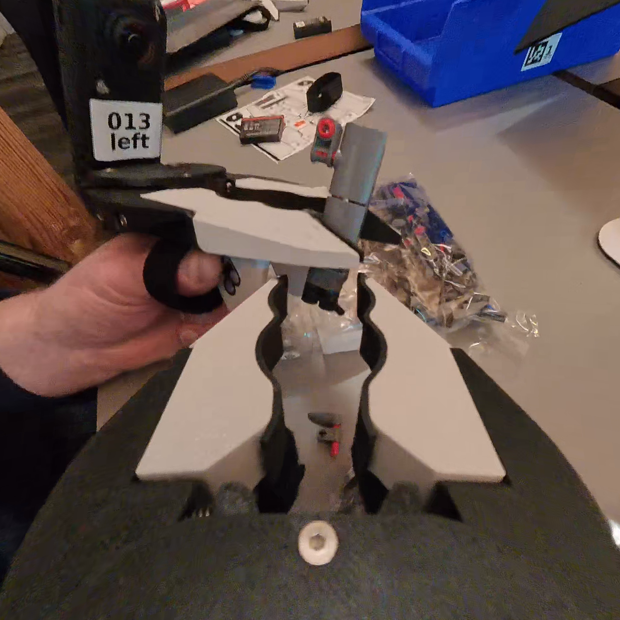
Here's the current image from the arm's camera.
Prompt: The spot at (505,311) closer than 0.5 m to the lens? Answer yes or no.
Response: yes

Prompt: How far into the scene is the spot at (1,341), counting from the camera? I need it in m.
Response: 0.224 m

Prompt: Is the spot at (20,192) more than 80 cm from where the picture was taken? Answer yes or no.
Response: no

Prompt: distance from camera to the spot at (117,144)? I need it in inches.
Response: 7.4 in

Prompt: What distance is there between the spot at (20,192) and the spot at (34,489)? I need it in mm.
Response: 395 mm

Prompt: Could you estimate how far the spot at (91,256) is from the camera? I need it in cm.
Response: 19.0 cm

